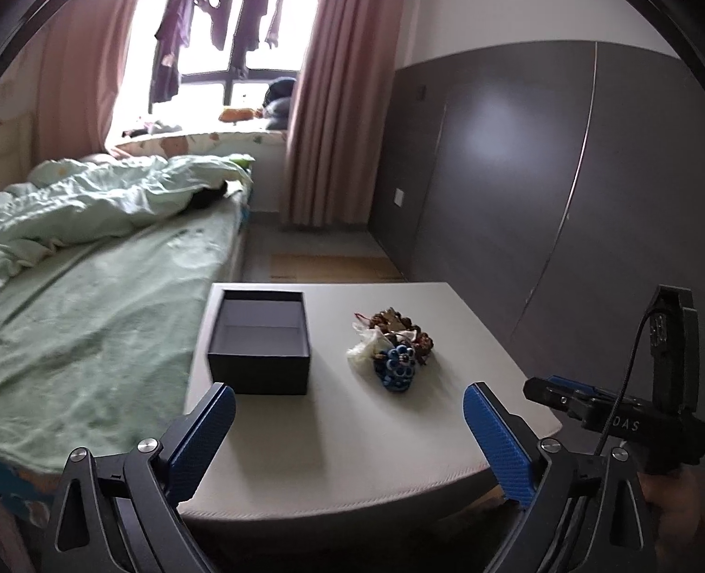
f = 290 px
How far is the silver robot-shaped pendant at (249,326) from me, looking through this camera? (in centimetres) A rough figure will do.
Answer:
Not found
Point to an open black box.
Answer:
(260,342)
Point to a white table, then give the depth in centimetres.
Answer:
(392,453), 23 cm
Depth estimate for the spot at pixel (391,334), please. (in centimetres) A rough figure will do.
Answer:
Approx. 34 cm
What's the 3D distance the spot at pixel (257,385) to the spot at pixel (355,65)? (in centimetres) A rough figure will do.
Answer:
Approx. 173 cm
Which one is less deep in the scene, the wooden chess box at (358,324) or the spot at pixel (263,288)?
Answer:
No wooden chess box visible
